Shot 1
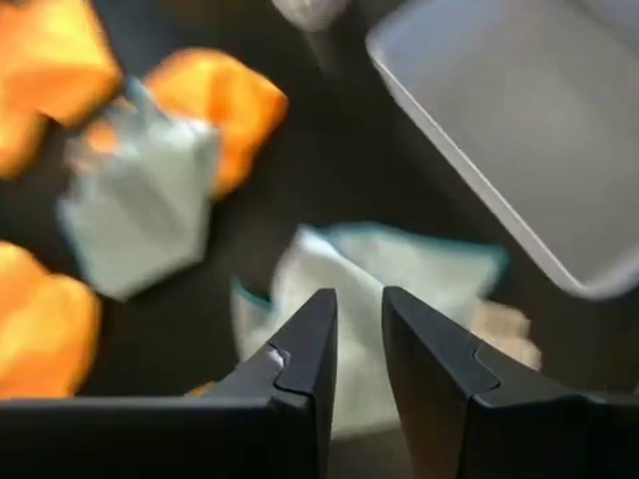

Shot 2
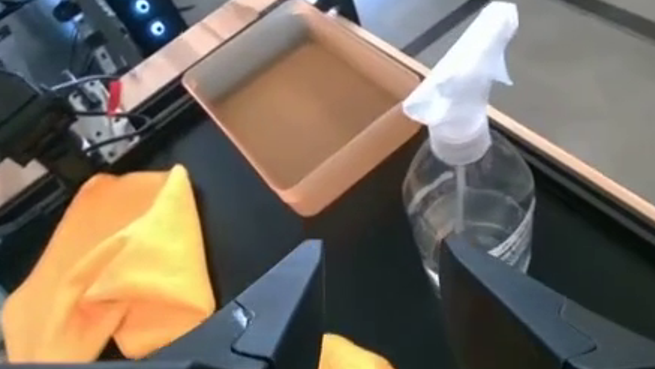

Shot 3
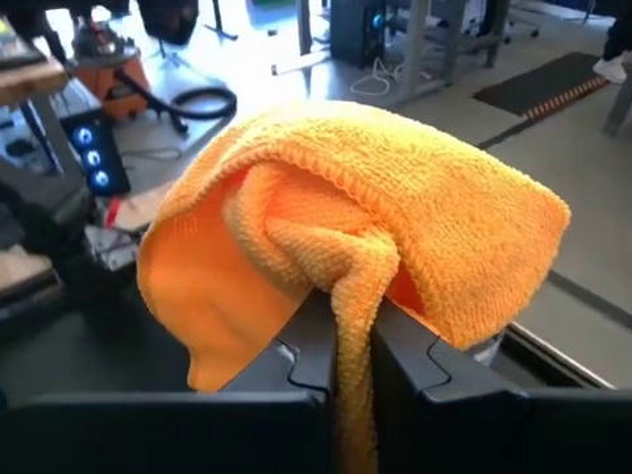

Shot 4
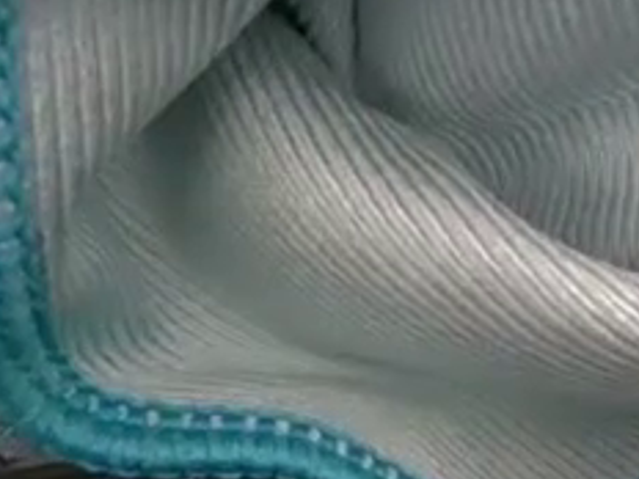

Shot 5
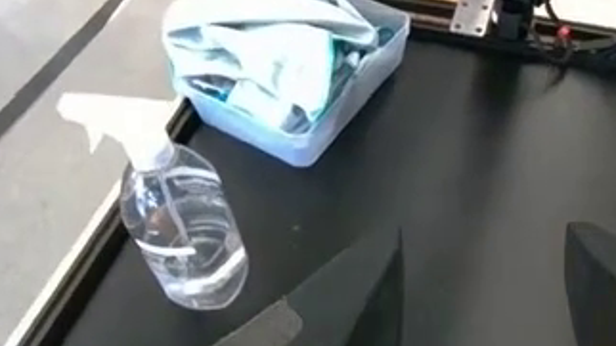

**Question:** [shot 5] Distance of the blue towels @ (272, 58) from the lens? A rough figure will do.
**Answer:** The depth of the blue towels @ (272, 58) is 742 mm.

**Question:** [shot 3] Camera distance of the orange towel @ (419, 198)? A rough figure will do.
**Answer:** Measured from the camera, the orange towel @ (419, 198) is 105 mm away.

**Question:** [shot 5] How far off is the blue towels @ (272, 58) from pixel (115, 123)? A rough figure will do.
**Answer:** The distance of pixel (115, 123) from the blue towels @ (272, 58) is about 291 mm.

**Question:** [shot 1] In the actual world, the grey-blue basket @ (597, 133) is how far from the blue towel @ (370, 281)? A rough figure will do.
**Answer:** The blue towel @ (370, 281) lies at a distance from the grey-blue basket @ (597, 133) of about 215 mm.

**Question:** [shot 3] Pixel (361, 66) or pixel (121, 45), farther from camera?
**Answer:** Ranking pixel (361, 66) and pixel (121, 45) by depth, the farther comes out as pixel (361, 66).

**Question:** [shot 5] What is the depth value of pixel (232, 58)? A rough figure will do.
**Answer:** Relative to the camera, pixel (232, 58) sits at a depth of 773 mm.

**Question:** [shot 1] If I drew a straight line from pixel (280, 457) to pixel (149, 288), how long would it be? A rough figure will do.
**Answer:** A string stretched from pixel (280, 457) to pixel (149, 288) would measure 435 mm.

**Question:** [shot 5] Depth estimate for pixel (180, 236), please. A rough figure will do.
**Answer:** The distance from the camera to pixel (180, 236) is 564 mm.

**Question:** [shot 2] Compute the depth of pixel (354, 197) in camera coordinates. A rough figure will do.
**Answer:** From where the picture was taken, pixel (354, 197) is about 520 mm away.

